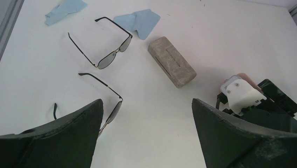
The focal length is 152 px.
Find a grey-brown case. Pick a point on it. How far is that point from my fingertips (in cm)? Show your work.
Where the fingertips would meet: pixel (147, 102), depth ≈ 14.9 cm
Grey-brown case: pixel (172, 66), depth ≈ 43.0 cm
Ahead = object depth - fingertip depth = 43.0 - 14.9 = 28.1 cm
Right of the fingertips ≈ 6.6 cm
Down from the fingertips ≈ -7.1 cm
Total distance = sqrt(ahead^2 + right^2 + down^2) = sqrt(28.1^2 + 6.6^2 + (-7.1)^2) = 29.7 cm
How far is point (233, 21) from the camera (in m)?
0.616
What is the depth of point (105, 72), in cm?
41.8
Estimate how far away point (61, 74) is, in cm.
39.2
